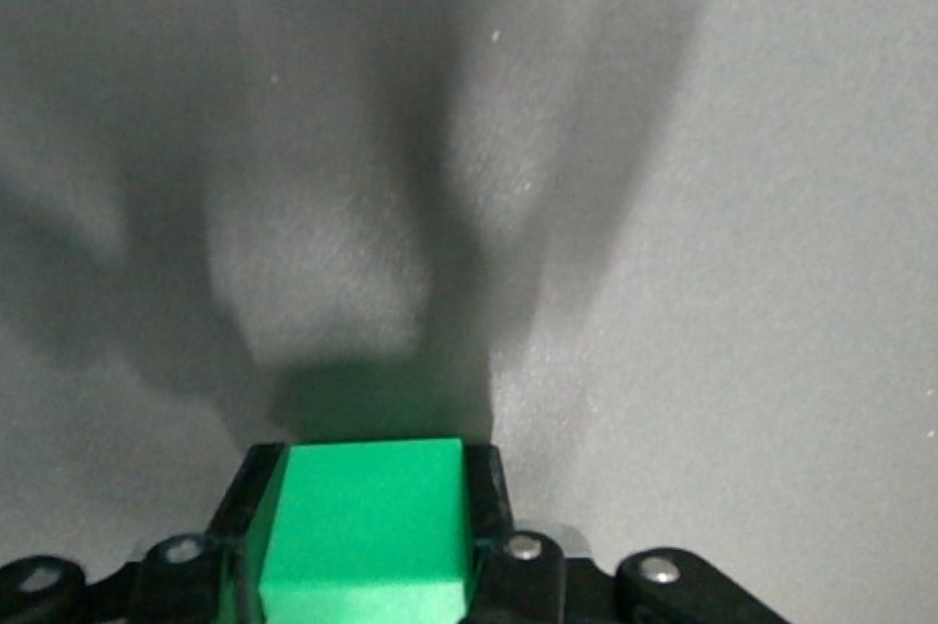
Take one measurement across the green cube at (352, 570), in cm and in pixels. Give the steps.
True size ≈ 3.3 cm
Endpoints: (264, 570), (467, 570)
Size in the image = 467 - 264 = 203 px
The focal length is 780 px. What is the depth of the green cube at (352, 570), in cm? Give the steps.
Depth = focal length * true size / size in the image = 780 * 3.3 / 203 = 12.7 cm
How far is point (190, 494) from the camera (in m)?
0.168
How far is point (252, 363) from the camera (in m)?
0.150
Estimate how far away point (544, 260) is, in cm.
14.0
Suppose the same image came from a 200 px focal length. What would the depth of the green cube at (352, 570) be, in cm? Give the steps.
Depth = focal length * true size / size in the image = 200 * 3.3 / 203 = 3.3 cm
